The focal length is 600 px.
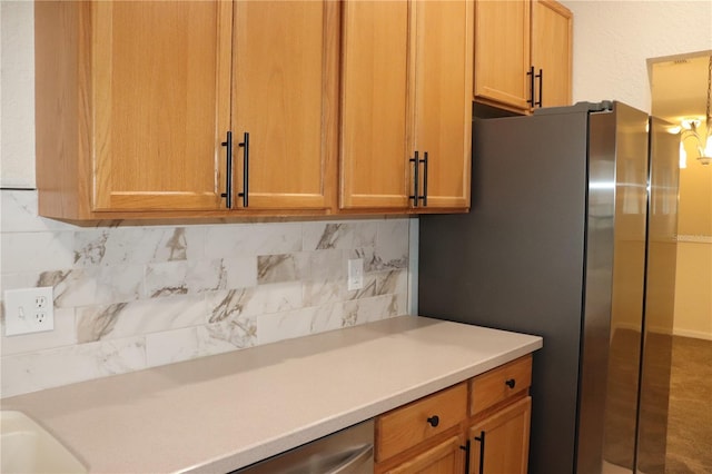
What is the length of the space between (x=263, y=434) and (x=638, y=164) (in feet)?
5.55

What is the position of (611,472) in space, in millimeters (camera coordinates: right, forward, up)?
(915, 2137, -843)

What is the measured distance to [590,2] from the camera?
280 centimetres

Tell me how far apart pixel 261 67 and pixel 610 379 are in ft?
5.18

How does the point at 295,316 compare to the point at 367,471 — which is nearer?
the point at 367,471

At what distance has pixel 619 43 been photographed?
273cm

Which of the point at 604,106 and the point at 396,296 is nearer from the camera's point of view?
the point at 604,106

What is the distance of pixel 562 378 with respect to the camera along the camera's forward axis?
6.90 ft

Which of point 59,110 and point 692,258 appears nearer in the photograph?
point 59,110

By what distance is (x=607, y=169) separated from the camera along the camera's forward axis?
2031 millimetres

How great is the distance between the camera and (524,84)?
2.54 meters

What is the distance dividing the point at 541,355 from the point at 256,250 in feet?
3.55

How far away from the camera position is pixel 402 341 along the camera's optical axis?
208cm

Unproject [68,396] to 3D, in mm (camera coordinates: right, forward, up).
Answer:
(-696, 1444, -387)

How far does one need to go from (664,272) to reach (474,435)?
1.18 m

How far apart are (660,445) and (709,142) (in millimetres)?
3718

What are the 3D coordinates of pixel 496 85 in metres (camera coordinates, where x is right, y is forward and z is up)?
(0.56, 2.38, 0.61)

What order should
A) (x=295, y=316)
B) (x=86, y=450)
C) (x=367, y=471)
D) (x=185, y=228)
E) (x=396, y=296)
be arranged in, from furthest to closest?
1. (x=396, y=296)
2. (x=295, y=316)
3. (x=185, y=228)
4. (x=367, y=471)
5. (x=86, y=450)

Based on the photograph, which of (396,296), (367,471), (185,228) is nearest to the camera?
(367,471)

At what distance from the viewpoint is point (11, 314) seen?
1413 mm

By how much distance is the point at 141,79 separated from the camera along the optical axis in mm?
1319

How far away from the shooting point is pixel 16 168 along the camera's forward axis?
4.71ft

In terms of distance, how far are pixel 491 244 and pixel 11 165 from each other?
1608 mm
